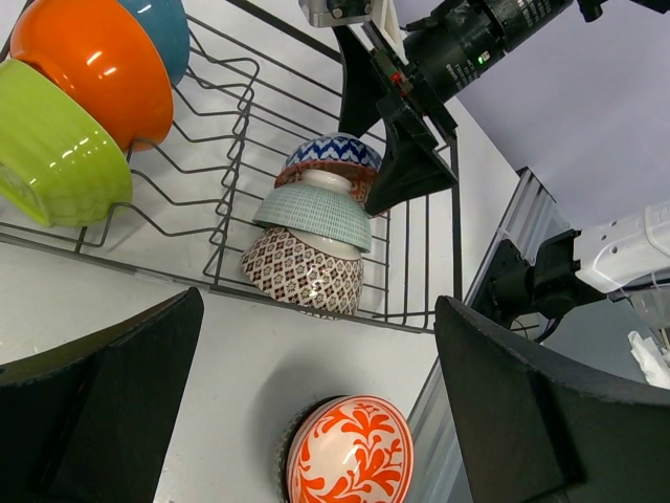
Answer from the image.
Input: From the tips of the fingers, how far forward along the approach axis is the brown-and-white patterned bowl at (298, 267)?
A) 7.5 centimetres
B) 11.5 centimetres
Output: B)
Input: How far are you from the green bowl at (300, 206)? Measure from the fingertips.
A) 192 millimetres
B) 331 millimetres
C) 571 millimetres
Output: A)
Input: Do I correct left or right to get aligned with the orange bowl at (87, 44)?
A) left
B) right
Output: A)
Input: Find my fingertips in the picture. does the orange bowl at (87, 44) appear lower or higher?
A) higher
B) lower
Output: A)
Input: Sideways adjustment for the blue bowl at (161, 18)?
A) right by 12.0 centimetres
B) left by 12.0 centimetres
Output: B)
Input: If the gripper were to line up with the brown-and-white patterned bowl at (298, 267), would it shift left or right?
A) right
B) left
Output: B)
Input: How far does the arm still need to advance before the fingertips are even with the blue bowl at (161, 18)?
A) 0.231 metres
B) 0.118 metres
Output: A)
